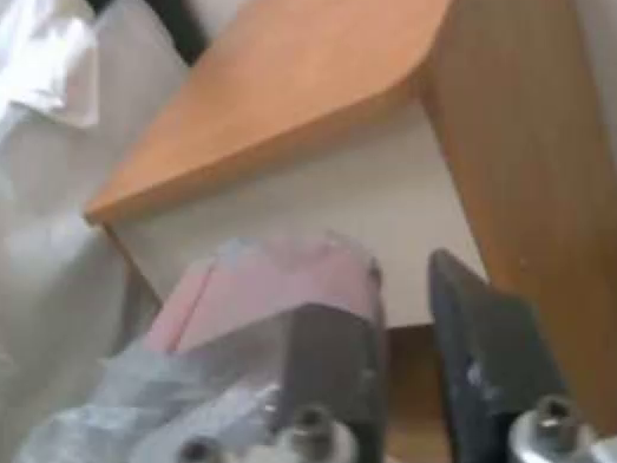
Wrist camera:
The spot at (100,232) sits 65 centimeters from the camera.
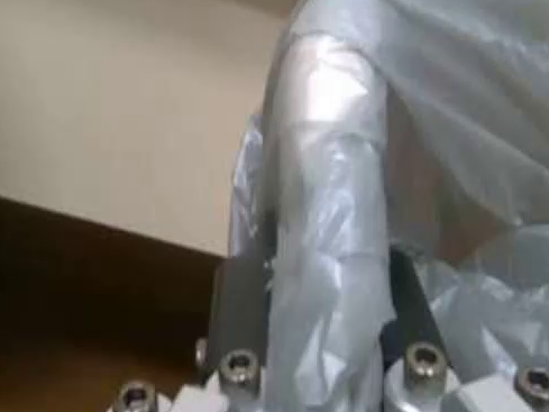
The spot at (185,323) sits 70 centimeters from the camera.
